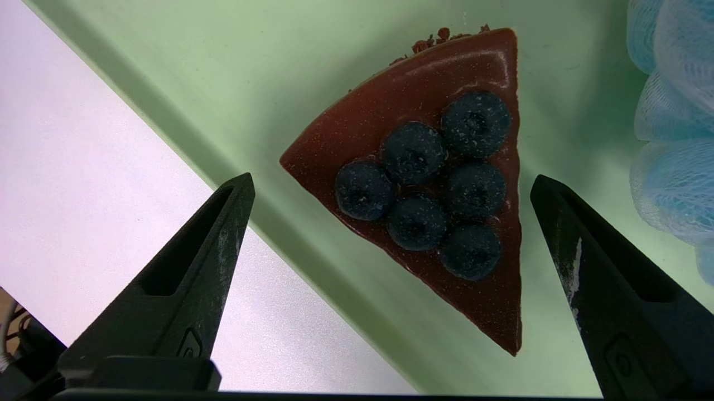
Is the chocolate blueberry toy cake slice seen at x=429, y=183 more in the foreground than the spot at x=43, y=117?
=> yes
